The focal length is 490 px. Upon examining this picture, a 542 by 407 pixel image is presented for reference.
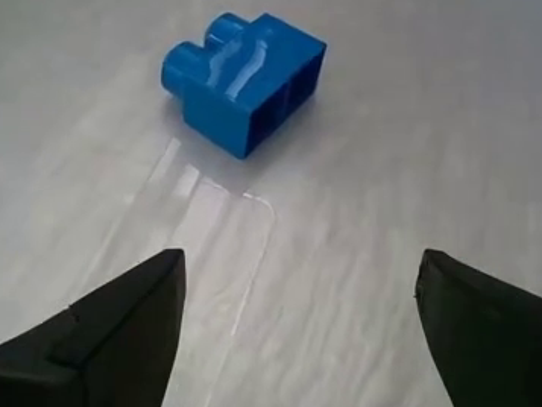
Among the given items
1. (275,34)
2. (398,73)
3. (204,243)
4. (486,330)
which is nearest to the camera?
(486,330)

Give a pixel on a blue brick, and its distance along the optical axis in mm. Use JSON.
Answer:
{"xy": [245, 75], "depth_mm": 212}

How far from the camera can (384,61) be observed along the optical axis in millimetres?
279

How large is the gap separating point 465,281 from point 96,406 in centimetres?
6.3

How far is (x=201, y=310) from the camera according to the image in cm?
18.2

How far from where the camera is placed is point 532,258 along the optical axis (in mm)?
216

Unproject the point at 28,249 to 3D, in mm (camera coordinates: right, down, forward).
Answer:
(-94, 18, 185)

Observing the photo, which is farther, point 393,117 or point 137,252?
point 393,117

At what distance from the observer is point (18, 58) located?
0.243 meters

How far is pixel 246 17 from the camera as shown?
0.939 feet

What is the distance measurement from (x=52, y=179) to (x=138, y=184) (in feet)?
0.121

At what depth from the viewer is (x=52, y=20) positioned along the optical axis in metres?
0.263

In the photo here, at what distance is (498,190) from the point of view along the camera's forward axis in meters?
0.235

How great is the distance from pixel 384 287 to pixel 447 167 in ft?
0.249

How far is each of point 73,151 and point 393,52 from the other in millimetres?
185

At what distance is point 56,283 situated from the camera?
0.180 metres

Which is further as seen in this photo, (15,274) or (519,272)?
(519,272)

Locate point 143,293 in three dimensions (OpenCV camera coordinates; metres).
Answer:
(-0.021, 0.015, 0.081)
